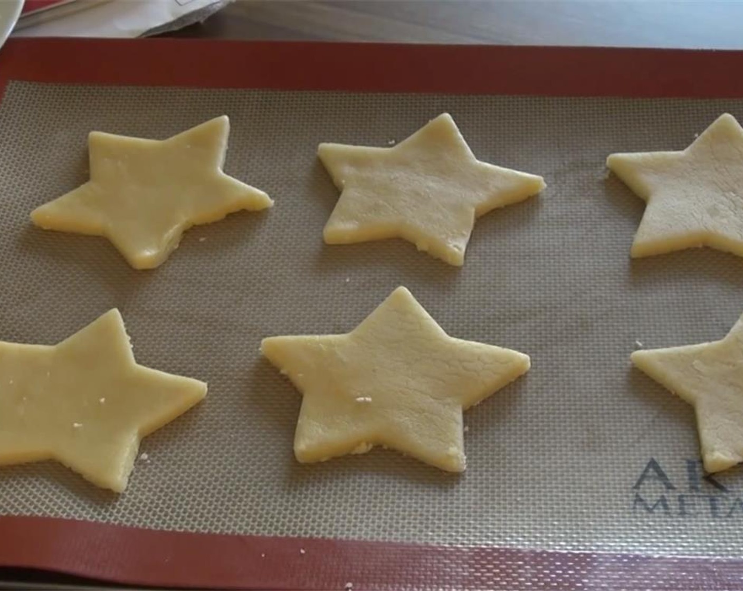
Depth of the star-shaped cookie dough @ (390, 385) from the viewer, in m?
It's 0.496 m away.
